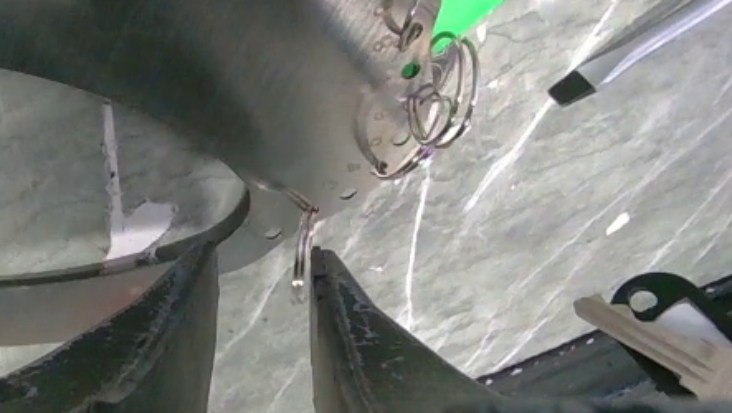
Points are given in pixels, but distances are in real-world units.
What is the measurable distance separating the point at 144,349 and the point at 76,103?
0.054 metres

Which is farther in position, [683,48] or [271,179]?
[683,48]

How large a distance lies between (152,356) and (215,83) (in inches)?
2.17

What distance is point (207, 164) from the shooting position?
0.479ft

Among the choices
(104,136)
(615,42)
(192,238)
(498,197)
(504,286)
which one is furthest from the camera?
(504,286)

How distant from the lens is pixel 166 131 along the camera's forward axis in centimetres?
13.5

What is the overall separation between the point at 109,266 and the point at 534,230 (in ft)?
0.450

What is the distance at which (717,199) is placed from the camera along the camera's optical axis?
0.958ft

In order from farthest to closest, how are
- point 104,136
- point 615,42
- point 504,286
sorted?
point 504,286, point 615,42, point 104,136

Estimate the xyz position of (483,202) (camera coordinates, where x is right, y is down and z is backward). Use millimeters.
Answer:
(33, -1, -209)

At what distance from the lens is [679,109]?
22.9 centimetres

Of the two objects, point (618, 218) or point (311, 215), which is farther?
point (618, 218)

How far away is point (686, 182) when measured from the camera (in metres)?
0.267

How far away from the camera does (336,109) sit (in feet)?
0.460

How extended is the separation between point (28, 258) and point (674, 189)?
21.9 cm

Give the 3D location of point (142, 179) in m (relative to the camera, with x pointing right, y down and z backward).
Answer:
(-0.045, -0.006, -0.140)

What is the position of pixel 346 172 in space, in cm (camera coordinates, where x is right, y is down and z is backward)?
(-0.5, -0.7, -15.3)

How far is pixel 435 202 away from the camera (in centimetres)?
19.7

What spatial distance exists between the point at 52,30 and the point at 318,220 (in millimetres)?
78

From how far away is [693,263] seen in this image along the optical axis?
0.326m

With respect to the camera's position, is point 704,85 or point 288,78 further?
point 704,85

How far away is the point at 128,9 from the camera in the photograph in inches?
4.22

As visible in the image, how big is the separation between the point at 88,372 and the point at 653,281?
147 millimetres
